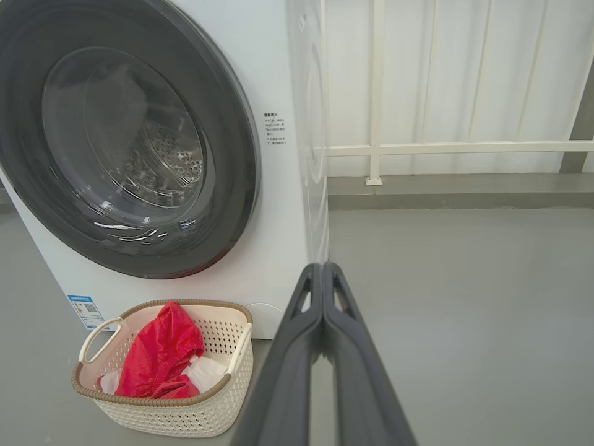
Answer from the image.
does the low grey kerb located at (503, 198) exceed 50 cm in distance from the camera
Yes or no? Yes
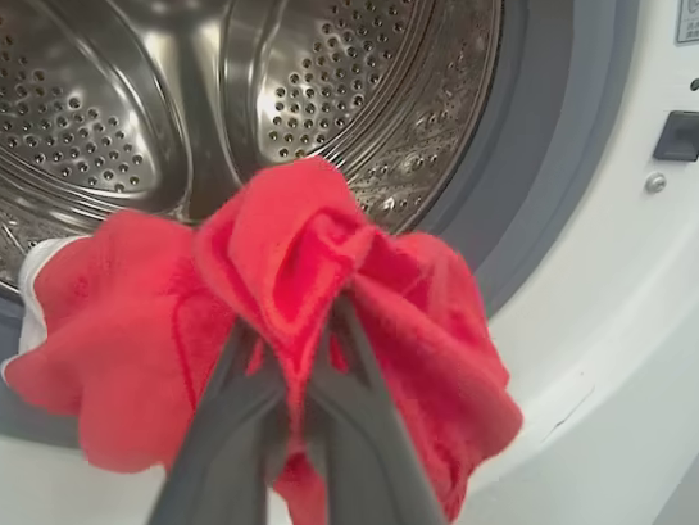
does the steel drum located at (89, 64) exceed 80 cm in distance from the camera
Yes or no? No
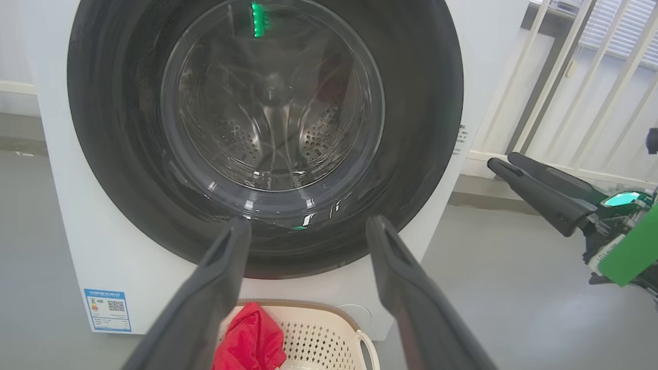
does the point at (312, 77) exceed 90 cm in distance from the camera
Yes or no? No
